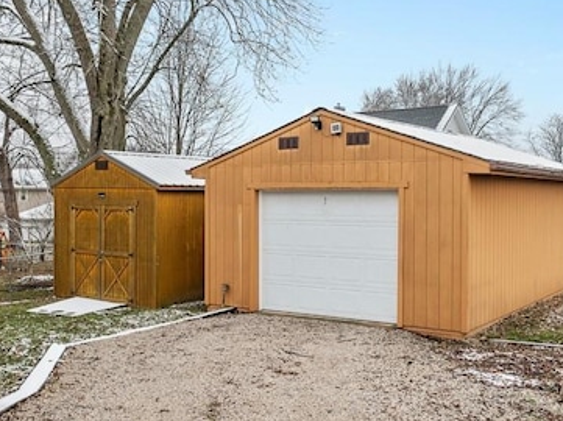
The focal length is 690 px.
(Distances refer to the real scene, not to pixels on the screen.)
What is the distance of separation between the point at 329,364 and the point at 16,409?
3327 millimetres

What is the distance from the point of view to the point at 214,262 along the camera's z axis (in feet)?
37.3

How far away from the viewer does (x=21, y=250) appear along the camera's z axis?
2329cm

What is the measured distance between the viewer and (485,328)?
970 centimetres

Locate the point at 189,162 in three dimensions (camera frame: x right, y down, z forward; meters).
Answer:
(-1.88, -0.96, 14.17)

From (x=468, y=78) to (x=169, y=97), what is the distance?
25.1 metres

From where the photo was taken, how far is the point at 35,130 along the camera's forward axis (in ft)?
53.3

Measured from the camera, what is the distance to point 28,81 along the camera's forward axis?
17.1 metres

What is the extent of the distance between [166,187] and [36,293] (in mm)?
4826

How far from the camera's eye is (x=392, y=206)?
963cm

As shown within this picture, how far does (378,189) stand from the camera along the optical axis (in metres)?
9.67

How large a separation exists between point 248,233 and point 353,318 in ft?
7.11

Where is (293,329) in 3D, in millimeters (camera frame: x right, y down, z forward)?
(174, 1667, 9609)

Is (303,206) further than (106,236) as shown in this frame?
No

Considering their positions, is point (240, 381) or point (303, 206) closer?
point (240, 381)

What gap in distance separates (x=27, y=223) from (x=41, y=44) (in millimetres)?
11318

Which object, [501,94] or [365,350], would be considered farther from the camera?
[501,94]

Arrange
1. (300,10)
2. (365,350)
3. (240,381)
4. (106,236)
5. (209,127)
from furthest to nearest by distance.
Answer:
(209,127) > (300,10) > (106,236) > (365,350) > (240,381)

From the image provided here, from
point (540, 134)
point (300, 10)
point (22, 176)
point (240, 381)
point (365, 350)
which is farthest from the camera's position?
point (540, 134)

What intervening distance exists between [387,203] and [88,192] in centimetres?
582

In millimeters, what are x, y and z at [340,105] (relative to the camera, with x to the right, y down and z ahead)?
(1037, -1835, 12235)

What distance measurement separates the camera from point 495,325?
1012 cm

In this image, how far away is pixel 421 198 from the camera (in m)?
9.27
